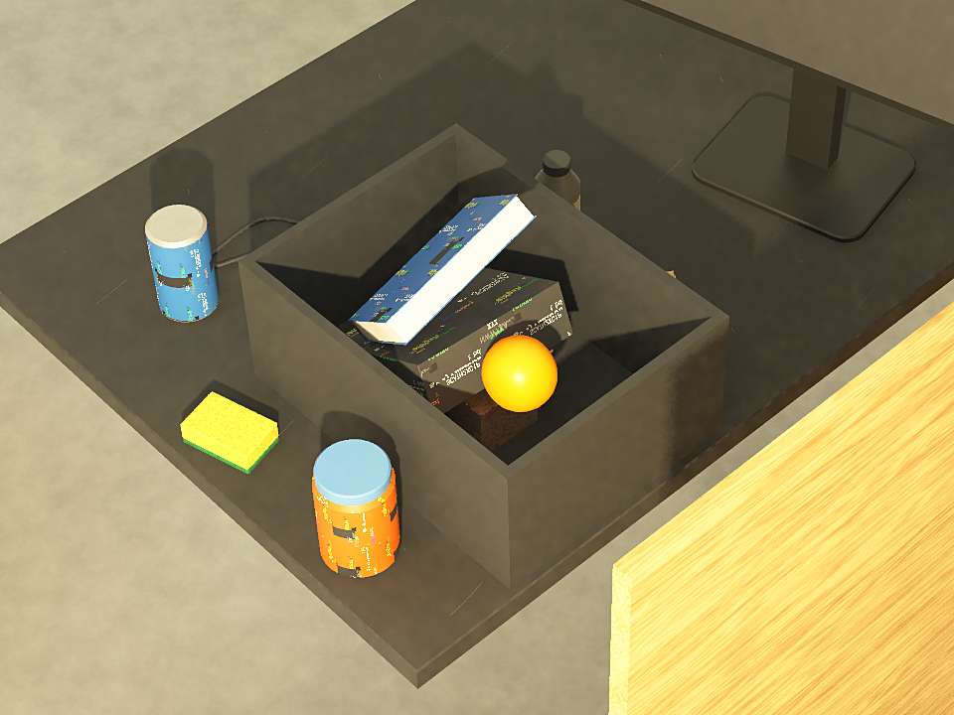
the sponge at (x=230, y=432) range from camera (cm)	233
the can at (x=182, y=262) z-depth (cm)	241
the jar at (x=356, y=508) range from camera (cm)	216
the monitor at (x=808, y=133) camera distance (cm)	259
